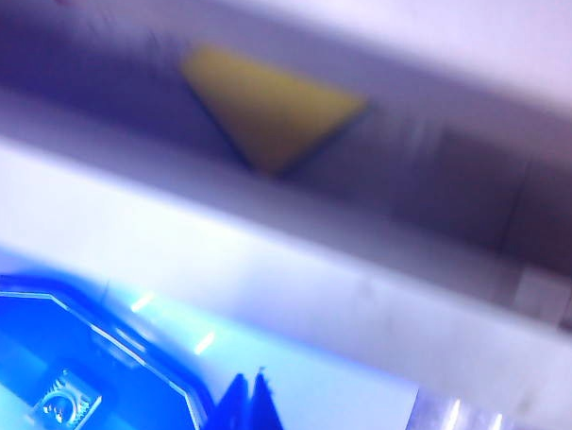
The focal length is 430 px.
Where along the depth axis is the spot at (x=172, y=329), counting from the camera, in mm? 219 millimeters
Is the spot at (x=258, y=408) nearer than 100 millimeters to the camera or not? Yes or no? yes
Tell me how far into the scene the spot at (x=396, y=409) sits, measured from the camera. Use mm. 218 millimeters
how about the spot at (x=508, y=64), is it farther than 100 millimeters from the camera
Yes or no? no
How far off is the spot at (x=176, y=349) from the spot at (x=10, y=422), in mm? 85 millimeters
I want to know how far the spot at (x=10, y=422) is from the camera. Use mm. 208 millimeters
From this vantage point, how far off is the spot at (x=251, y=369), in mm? 219 millimeters
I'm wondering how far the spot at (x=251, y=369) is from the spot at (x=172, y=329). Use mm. 45 millimeters
